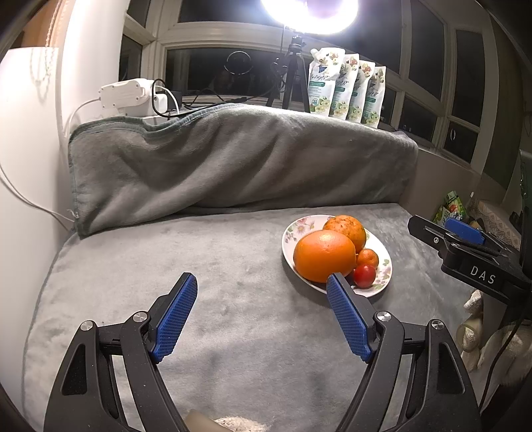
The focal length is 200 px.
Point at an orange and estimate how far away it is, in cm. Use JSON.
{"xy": [324, 252], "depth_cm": 21.7}
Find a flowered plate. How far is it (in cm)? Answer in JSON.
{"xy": [315, 222], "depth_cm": 34.9}
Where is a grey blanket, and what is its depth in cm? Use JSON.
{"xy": [228, 158], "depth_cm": 33.2}
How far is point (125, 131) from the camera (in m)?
0.26
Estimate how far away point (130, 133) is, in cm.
26.6
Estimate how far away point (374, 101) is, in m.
0.49
